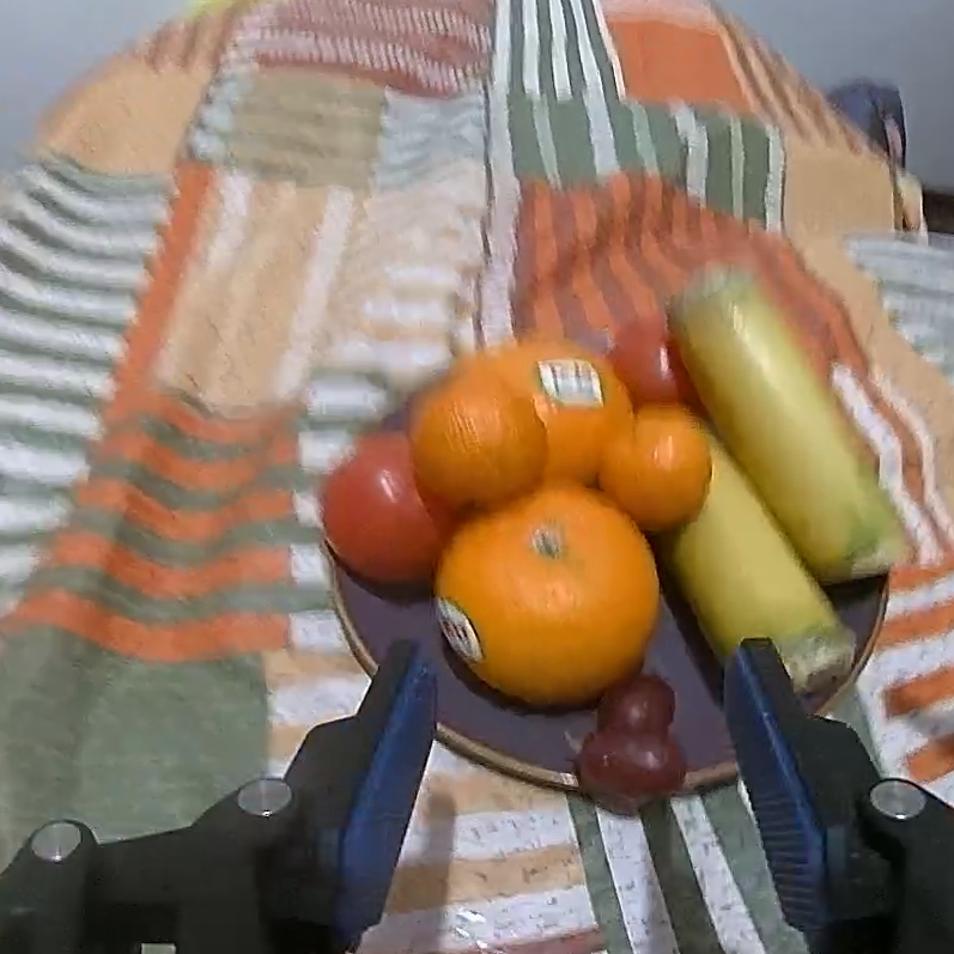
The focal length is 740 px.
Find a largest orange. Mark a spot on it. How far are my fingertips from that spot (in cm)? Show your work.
Where the fingertips would meet: at (585, 663), depth ≈ 13.1 cm
Largest orange: at (546, 588), depth ≈ 18.7 cm
Ahead = object depth - fingertip depth = 18.7 - 13.1 = 5.6 cm
Right of the fingertips ≈ -1.0 cm
Down from the fingertips ≈ -0.5 cm
Total distance = √(ahead² + right² + down²) = √(5.6² + (-1.0)² + (-0.5)²) = 5.7 cm
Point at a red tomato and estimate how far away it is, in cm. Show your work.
Pixel: (374, 504)
Edges: (350, 456), (414, 587)
Size in the image = √((414 - 350)² + (587 - 456)²) = 146 px
Real size ≈ 4.3 cm
Distance = focal length · real size / size in the image = 740 · 4.3 / 146 = 21.8 cm
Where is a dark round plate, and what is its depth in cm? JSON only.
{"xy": [403, 617], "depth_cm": 21.4}
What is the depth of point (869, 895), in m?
0.065
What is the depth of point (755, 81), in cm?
57.3
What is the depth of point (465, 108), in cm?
44.3
